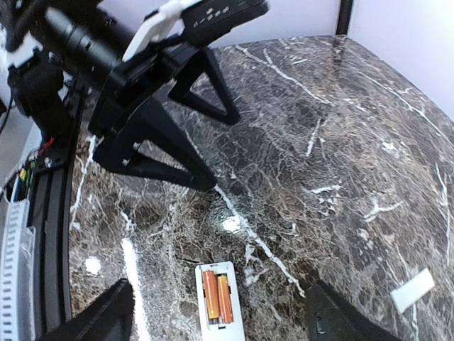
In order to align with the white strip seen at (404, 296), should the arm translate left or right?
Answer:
Right, I think.
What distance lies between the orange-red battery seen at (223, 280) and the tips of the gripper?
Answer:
The orange-red battery seen at (223, 280) is 116mm away.
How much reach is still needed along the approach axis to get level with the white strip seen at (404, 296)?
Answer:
Close to 46mm.
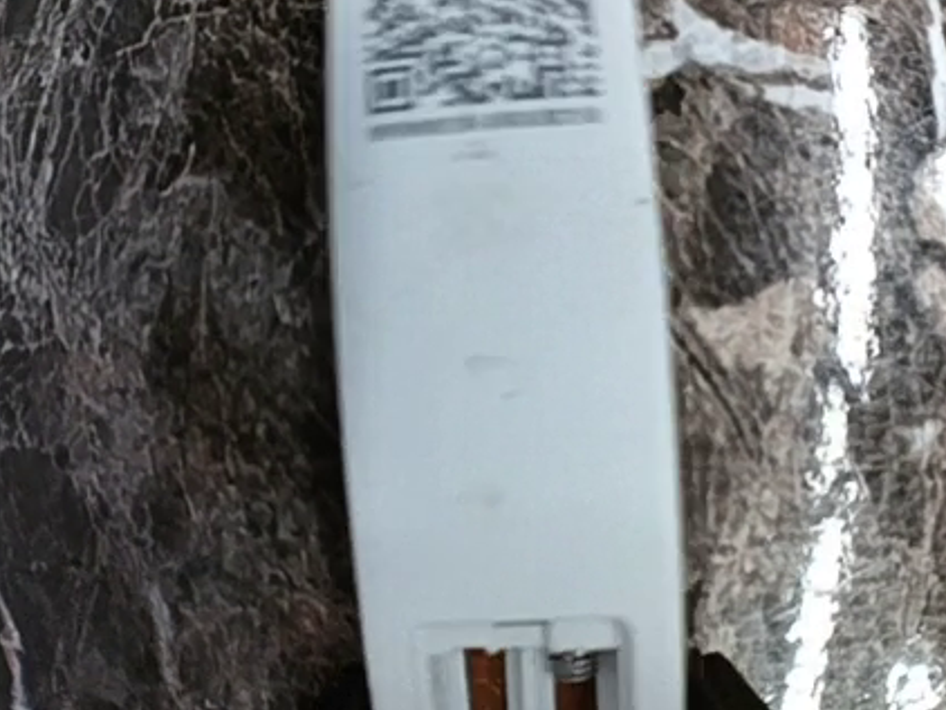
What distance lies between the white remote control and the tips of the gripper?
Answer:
The white remote control is 50mm away.
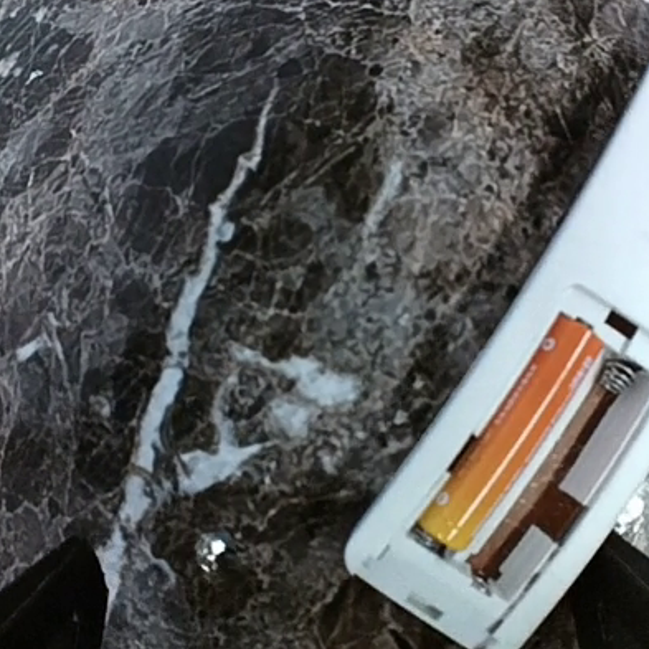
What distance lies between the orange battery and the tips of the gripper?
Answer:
The orange battery is 35mm away.
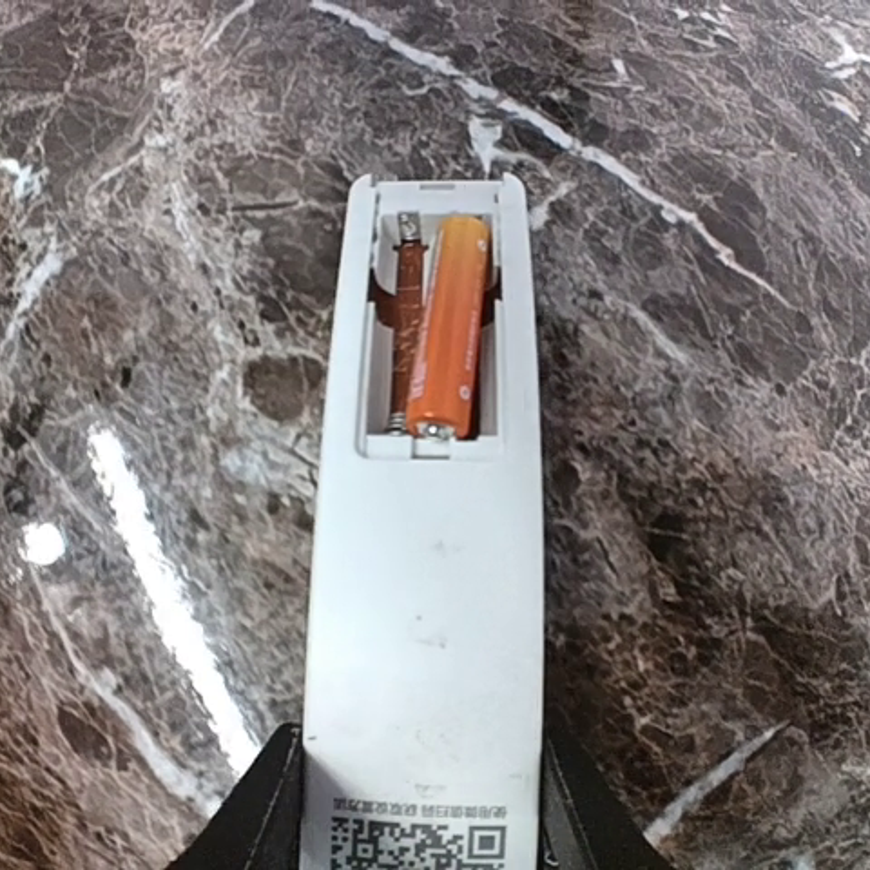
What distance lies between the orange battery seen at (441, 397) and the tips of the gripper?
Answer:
The orange battery seen at (441, 397) is 58mm away.
